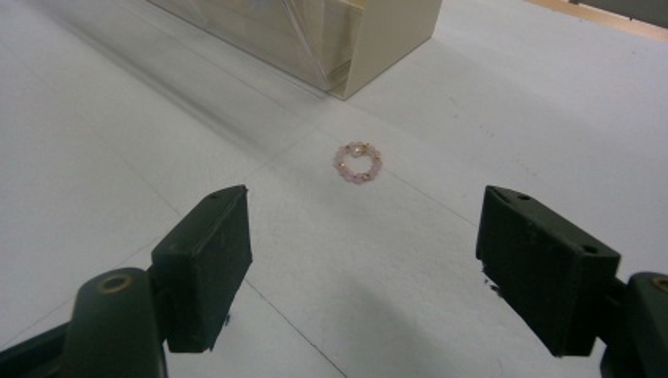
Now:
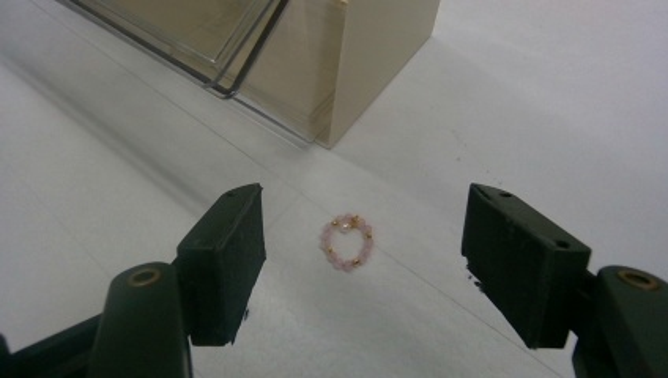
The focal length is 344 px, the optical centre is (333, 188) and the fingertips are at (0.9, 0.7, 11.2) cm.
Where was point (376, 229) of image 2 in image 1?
[384, 155]
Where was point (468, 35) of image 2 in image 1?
[462, 40]
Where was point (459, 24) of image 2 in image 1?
[455, 32]
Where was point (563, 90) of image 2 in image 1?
[544, 81]
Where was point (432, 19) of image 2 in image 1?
[432, 25]
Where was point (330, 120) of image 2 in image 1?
[345, 80]
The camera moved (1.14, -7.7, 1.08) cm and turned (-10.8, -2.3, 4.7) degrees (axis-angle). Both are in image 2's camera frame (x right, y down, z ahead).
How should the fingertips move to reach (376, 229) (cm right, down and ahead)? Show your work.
Match in image 1: (384, 155)
Lens distortion: small
With the camera's turn undone = (384, 155) rotated by (10.8, 2.3, -4.7) degrees = (395, 82)
Disparity in y = 82 - 229 = -147 px
Pixels from centre = 82 - 188 = -106 px
Depth = (focal length × move down - pixels from centre × move ahead) / disparity = (344 × (-7.7) - (-106) × 1.08) / (-147) = (-2648.8 - (-114.48)) / (-147) = -2534.32 / (-147) = 17.2 cm
Right of the camera = (x - centre x) × depth / focal length = (376 - 333) × 17.2 / 344 = 2.1 cm
Down from the camera = (y - centre y) × depth / focal length = (229 - 188) × 17.2 / 344 = 2.0 cm
From the fingertips = (right, down, depth) - fingertips = (2.1, 2.0, 17.2) - (0.9, 0.7, 11.2) = (1.2, 1.3, 6.0) cm
Would closing now pinch that exact spot? no
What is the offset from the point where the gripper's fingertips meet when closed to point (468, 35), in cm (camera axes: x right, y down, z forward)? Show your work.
Match in image 1: (462, 40)
Lens distortion: small
With the camera's turn undone = (462, 40) rotated by (10.8, 2.3, -4.7) degrees = (477, -61)
Disparity in y = -61 - 35 = -96 px
Pixels from centre = -61 - 188 = -249 px
Depth = (focal length × move down - pixels from centre × move ahead) / disparity = (344 × (-7.7) - (-249) × 1.08) / (-96) = (-2648.8 - (-268.92)) / (-96) = -2379.88 / (-96) = 24.8 cm
Right of the camera ≈ 9.8 cm
Down from the camera ≈ -11.2 cm
From the fingertips = (right, down, depth) - fingertips = (9.8, -11.2, 24.8) - (0.9, 0.7, 11.2) = (8.9, -11.9, 13.6) cm
Would closing now pinch that exact spot? no
